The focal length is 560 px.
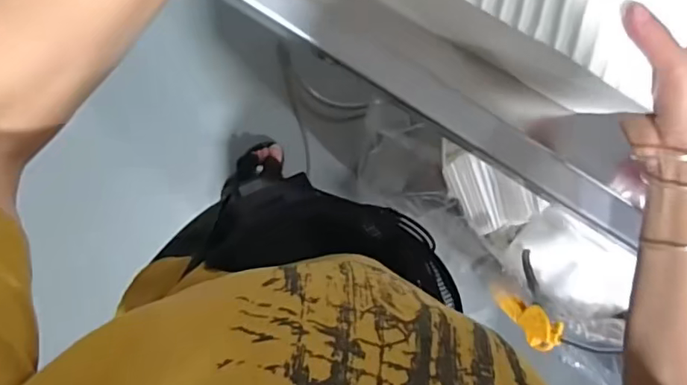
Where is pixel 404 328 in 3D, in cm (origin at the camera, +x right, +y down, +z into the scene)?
(3.2, 7.0, 28.9)

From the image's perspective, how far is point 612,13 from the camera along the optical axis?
0.397 metres

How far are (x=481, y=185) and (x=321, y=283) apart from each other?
566mm

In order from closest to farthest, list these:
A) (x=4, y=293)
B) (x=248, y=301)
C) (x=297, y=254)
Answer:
1. (x=4, y=293)
2. (x=248, y=301)
3. (x=297, y=254)

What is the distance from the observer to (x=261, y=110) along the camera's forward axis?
1365mm

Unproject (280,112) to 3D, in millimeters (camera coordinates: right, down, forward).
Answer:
(-154, -195, 1361)

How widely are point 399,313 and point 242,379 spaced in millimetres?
105

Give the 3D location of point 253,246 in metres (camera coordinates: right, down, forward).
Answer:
(-0.075, 0.045, 0.465)

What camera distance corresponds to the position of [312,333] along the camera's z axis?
0.260 m

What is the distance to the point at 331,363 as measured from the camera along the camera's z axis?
0.251 metres

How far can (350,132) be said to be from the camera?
1333 millimetres

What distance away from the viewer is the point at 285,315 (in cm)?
26.1

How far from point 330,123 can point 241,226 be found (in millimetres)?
901

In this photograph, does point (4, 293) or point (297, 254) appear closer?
point (4, 293)

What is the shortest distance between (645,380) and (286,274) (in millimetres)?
283

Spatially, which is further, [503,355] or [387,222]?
[387,222]

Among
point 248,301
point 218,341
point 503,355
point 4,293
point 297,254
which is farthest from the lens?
point 297,254

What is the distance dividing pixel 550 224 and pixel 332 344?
0.683 metres

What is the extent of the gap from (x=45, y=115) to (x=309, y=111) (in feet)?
3.462

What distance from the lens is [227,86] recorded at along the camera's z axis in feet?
4.416

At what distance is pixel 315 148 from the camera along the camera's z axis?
1371 millimetres

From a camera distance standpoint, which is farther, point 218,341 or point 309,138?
point 309,138

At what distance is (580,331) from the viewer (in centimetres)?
75.4
